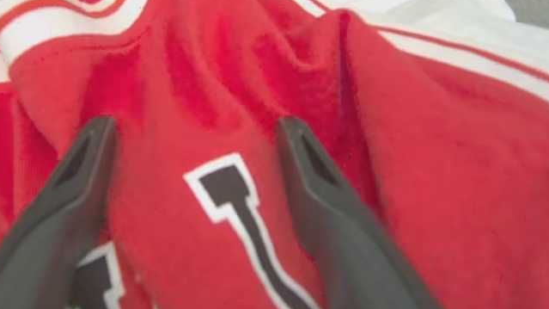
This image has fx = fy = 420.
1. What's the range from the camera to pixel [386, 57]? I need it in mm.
107 mm
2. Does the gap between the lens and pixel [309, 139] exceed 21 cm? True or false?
false
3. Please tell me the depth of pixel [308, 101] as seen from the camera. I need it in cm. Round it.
11 cm
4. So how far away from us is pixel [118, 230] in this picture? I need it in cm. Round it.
8 cm
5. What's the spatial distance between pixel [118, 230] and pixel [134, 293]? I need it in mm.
12 mm
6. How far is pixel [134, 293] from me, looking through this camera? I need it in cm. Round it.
8 cm
